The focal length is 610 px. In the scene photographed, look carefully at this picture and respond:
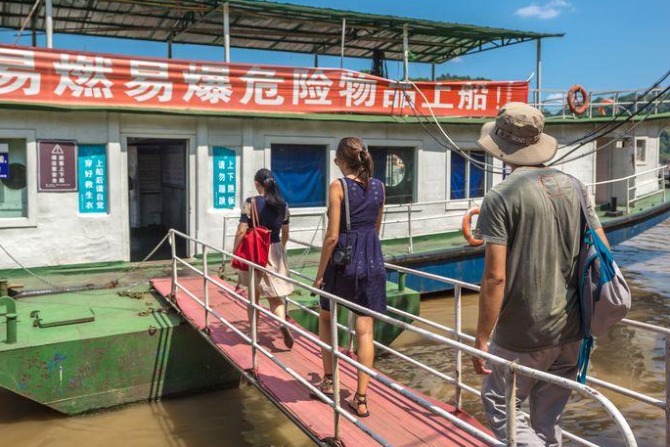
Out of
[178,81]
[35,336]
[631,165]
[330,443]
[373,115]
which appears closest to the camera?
[330,443]

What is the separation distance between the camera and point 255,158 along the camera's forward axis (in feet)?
30.6

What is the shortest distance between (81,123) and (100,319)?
3.21 m

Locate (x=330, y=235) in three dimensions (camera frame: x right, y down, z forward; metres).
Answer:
(-0.03, 0.07, 3.76)

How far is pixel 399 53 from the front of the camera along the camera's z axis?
13.8 meters

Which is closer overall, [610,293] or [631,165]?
[610,293]

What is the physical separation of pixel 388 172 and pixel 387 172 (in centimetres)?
2

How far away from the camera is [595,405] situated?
644cm

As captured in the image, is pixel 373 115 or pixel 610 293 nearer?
pixel 610 293

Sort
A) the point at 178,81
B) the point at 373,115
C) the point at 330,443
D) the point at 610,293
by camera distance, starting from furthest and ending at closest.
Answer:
the point at 373,115, the point at 178,81, the point at 330,443, the point at 610,293

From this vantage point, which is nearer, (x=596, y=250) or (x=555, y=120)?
(x=596, y=250)

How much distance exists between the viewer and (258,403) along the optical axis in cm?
614

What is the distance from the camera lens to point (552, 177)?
2.47 m

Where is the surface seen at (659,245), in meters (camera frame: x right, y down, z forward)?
(9.48, 0.65, 17.67)

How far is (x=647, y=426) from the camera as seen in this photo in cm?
582

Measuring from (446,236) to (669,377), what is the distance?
8.61m

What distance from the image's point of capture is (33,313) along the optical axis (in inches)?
239

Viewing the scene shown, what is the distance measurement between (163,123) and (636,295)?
28.6 ft

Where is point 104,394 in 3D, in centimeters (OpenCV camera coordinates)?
(-214, 158, 575)

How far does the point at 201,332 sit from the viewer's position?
5.47 meters

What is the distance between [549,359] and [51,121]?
24.1ft

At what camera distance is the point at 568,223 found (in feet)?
8.04

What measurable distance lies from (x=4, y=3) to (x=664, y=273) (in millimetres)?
13816
